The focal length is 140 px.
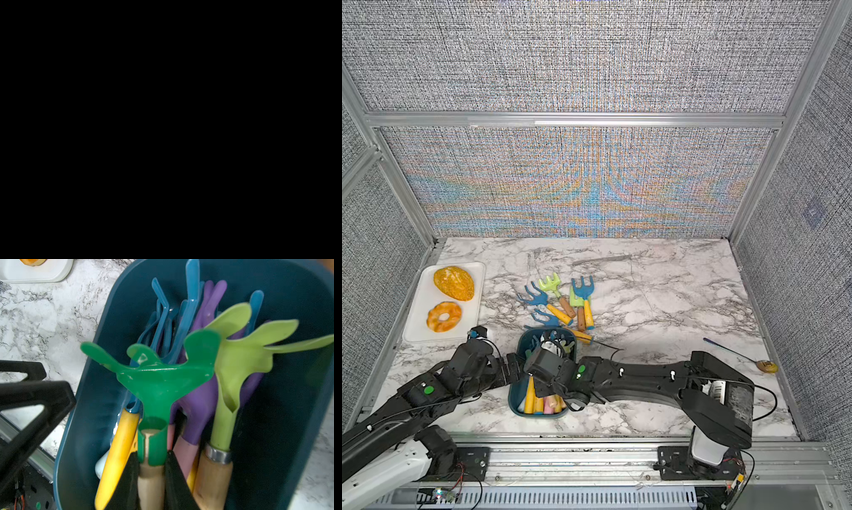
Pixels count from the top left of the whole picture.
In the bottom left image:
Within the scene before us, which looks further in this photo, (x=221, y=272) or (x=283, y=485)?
(x=221, y=272)

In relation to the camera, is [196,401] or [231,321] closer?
[231,321]

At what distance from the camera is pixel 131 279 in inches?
4.60

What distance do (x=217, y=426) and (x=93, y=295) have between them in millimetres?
255

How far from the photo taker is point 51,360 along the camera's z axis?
229mm

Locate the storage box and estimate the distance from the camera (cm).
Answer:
(89, 389), 12.8 cm

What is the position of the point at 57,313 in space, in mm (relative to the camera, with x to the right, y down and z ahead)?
(-203, -123, 235)

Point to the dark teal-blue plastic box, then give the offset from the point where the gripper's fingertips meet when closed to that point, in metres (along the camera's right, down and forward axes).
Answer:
(294, 289), offset (0.096, -0.107, 0.008)

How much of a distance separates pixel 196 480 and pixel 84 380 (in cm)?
12.5

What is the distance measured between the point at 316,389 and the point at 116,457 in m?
0.15

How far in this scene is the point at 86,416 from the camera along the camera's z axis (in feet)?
0.44

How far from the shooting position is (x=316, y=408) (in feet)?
0.29

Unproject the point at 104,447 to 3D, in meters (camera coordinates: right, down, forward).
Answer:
(-0.077, 0.072, 0.166)

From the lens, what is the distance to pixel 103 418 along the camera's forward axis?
0.15 m

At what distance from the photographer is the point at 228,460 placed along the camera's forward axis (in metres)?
0.11

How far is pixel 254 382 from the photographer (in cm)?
12.8

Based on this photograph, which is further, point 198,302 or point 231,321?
point 198,302

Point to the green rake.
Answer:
(159,382)

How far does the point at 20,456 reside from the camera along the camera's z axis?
5.9 centimetres

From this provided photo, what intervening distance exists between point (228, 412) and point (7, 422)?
38.5cm
